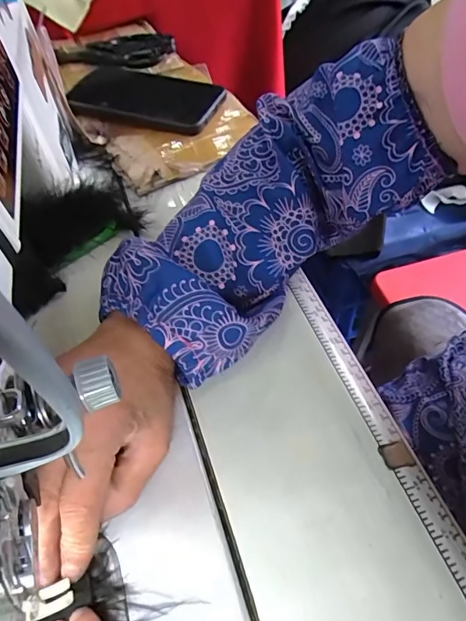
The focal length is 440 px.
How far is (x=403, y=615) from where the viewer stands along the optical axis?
0.199 meters

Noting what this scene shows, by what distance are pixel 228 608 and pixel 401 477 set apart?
0.366ft

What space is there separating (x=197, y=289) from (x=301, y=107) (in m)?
0.159

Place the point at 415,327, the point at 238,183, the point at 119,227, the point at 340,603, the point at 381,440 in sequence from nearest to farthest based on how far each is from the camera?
1. the point at 340,603
2. the point at 381,440
3. the point at 238,183
4. the point at 119,227
5. the point at 415,327

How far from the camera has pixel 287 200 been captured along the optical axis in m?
0.288

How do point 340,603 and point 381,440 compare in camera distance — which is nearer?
point 340,603

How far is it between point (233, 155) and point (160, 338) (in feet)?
0.483

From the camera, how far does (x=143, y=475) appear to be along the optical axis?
0.745 ft

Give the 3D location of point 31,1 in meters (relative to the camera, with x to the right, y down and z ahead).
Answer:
(-0.248, -0.382, 0.540)

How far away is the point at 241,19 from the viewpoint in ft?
2.160

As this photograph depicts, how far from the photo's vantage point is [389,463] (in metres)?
0.242

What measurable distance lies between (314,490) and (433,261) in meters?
0.585

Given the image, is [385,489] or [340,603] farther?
[385,489]

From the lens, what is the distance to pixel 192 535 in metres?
0.224

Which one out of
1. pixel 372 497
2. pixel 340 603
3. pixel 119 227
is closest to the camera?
pixel 340 603

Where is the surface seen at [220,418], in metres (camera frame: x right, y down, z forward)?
(-0.007, 0.064, 0.259)

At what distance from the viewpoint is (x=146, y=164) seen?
40.1 centimetres

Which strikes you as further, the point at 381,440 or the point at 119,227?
the point at 119,227

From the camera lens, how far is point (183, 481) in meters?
0.240

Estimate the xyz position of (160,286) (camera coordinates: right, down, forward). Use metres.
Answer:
(-0.039, -0.013, 0.237)

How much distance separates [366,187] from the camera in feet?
0.906

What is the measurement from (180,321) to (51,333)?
0.123 m

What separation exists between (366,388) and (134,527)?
0.526 feet
